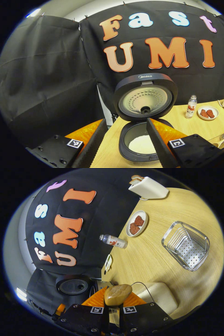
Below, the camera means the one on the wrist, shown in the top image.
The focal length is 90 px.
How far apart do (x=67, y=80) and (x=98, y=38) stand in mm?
639

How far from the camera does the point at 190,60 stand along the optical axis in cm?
47.4

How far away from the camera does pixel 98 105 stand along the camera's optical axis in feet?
3.733

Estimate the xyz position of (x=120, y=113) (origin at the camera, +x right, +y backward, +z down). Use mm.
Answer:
(31, -338, 137)

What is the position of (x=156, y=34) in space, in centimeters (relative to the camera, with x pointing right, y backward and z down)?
(35.3, -55.7, -48.5)

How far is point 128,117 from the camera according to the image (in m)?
0.358

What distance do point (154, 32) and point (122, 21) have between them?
373 mm

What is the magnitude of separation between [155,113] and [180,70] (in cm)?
51.5

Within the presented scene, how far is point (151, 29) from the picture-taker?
0.561 metres

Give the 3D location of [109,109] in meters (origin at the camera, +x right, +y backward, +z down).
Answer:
(-0.047, -1.212, 0.421)

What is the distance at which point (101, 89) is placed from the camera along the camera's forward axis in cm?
113.6

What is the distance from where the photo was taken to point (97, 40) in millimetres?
938

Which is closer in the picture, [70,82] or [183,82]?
[183,82]

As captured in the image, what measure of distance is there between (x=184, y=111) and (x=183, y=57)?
0.505 metres

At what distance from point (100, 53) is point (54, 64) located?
559 millimetres

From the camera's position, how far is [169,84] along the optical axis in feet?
0.675

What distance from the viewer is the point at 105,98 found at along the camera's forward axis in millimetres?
1165

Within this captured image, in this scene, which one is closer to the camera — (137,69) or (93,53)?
(137,69)

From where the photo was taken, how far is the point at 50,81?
0.563m

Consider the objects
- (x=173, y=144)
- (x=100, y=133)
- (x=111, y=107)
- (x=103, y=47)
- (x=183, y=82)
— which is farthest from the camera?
(x=111, y=107)

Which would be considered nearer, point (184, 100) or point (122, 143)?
point (122, 143)

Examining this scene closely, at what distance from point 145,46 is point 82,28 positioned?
95.6cm

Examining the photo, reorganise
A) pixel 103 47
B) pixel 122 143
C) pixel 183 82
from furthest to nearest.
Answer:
pixel 103 47 > pixel 183 82 > pixel 122 143
